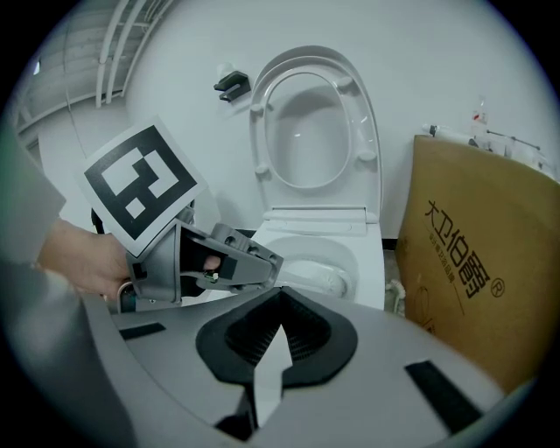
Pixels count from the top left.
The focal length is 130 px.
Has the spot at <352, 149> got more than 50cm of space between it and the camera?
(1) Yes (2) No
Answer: 2
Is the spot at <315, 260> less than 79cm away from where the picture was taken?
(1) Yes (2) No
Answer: 1
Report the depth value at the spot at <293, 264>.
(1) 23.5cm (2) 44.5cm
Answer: 2
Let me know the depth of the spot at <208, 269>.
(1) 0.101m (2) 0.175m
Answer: 1
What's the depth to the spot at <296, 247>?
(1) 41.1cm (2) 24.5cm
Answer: 1
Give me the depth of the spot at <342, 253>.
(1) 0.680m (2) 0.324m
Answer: 2
